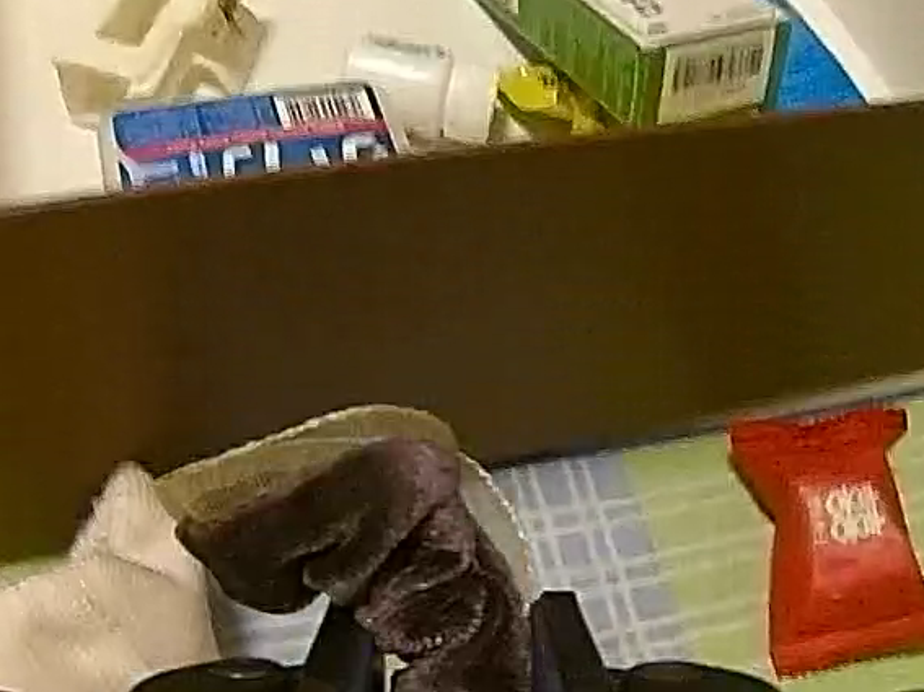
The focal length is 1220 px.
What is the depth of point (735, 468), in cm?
32.5
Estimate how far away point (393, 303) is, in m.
0.240
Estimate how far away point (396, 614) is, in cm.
13.3
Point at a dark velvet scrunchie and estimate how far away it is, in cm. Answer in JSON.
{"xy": [404, 593], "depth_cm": 13.3}
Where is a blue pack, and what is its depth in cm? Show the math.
Position in the image: (250, 137)
Opposite edges: (112, 151), (387, 118)
Size in the image = sqrt((387 - 112)**2 + (151 - 118)**2) = 277 px
Actual size ~ 7.7 cm
Depth = focal length * actual size / size in the image = 1220 * 7.7 / 277 = 33.9 cm
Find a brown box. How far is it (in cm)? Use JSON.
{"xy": [494, 267], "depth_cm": 24.0}
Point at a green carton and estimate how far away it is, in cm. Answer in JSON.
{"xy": [624, 7], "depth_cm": 35.2}
